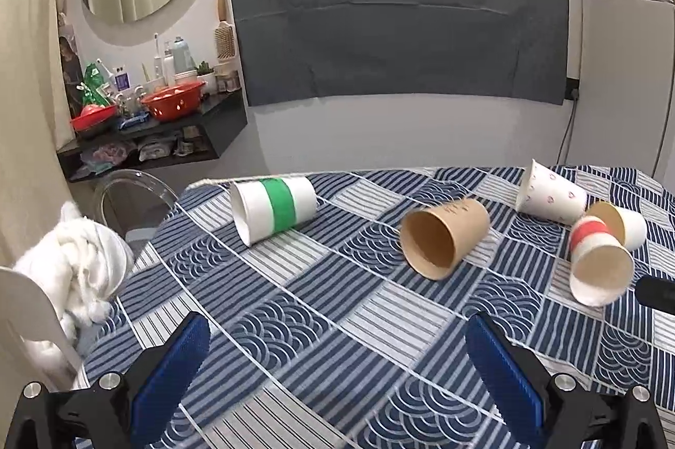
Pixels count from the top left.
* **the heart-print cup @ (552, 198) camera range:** 33 centimetres
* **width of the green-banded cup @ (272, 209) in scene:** 6 centimetres
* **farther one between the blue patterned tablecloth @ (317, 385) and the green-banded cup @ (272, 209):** the green-banded cup
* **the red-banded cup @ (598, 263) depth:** 23 centimetres
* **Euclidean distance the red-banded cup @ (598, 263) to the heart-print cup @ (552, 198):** 12 centimetres
